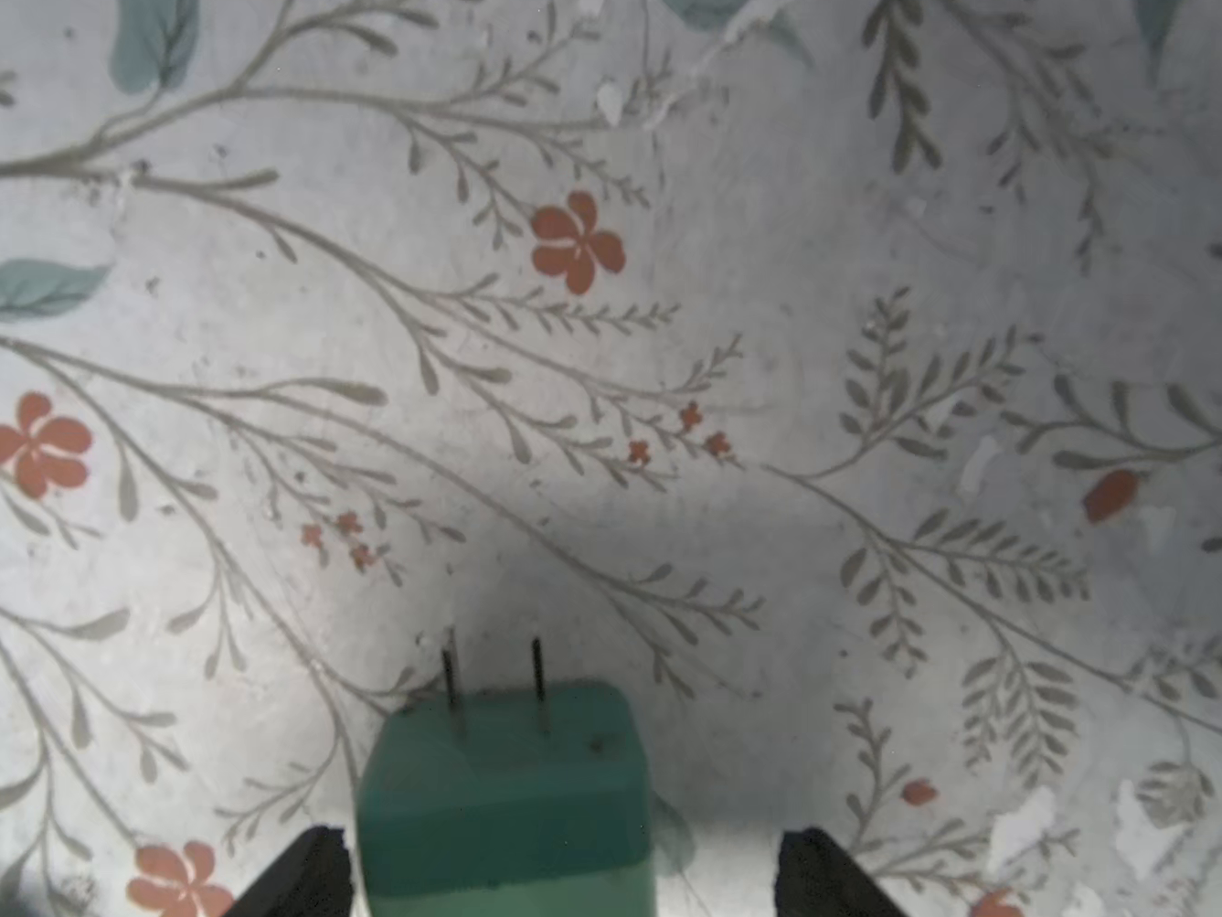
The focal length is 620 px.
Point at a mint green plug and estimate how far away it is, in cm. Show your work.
Location: (508, 864)
Endpoints: (356, 858), (652, 850)
Size in the image = sqrt((652 - 356)^2 + (858 - 850)^2) = 296 px
Real size ≈ 3.9 cm
Depth = focal length * real size / size in the image = 620 * 3.9 / 296 = 8.2 cm
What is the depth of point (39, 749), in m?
0.103
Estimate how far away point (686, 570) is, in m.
0.106
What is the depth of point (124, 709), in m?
0.103
